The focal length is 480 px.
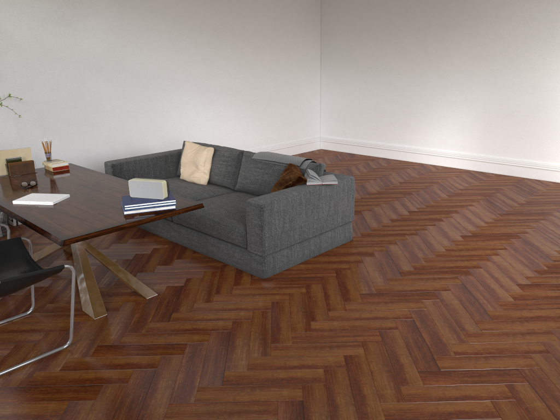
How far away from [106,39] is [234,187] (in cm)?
274

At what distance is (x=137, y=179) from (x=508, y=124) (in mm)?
5796

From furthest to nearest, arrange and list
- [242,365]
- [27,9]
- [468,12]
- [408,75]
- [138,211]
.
[408,75]
[468,12]
[27,9]
[138,211]
[242,365]

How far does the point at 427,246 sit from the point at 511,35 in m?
3.98

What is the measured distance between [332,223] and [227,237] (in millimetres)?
1000

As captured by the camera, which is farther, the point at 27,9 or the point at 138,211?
the point at 27,9

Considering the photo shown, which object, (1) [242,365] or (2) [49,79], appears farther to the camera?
(2) [49,79]

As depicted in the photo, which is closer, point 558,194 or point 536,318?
point 536,318

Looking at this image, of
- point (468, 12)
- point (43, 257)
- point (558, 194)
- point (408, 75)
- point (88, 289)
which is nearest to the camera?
point (88, 289)

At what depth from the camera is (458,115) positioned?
7.57 metres

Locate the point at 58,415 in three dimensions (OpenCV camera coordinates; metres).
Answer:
(-1.14, 1.00, 2.50)

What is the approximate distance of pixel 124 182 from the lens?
13.5ft

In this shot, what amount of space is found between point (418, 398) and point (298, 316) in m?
1.06

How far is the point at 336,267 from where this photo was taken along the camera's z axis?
419 cm

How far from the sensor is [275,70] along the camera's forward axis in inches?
330

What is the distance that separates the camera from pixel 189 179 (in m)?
5.58

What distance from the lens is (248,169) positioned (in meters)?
5.13

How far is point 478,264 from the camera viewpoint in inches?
164

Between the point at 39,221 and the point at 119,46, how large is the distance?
13.0ft

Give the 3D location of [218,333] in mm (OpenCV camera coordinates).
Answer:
(-408, 748, 3215)

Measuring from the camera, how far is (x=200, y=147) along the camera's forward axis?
18.2 feet

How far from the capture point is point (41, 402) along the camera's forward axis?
2596 millimetres

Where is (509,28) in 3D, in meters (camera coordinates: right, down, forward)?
(3.20, -2.68, 6.77)
